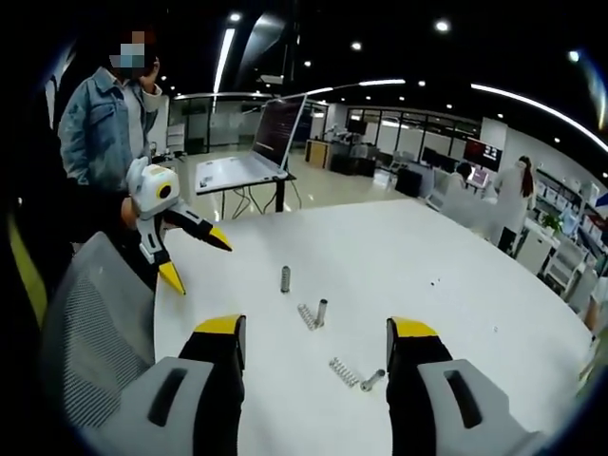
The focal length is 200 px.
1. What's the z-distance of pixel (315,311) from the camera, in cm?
33.7 cm.
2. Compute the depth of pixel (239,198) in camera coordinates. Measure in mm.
2826 mm.
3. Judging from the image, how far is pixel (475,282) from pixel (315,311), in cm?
47.7 cm.
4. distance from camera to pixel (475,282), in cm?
43.0 cm.
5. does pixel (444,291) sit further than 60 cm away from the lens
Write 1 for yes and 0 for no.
0
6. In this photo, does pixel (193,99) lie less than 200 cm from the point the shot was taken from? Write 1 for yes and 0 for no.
0
